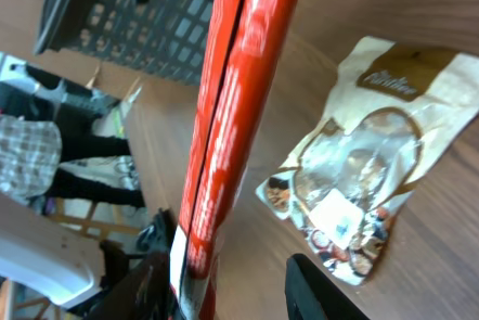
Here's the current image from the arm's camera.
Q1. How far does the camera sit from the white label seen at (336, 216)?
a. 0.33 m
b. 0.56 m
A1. a.

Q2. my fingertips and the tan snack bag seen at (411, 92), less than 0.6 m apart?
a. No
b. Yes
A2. b.

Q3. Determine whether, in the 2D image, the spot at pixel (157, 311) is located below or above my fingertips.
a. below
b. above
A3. a.

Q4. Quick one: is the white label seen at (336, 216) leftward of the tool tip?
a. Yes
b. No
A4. b.

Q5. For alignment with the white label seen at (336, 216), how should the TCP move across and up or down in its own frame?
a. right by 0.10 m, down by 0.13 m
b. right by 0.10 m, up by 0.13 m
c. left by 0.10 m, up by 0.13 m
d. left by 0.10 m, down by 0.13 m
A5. a.

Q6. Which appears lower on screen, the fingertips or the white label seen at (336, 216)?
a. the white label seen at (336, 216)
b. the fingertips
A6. b.

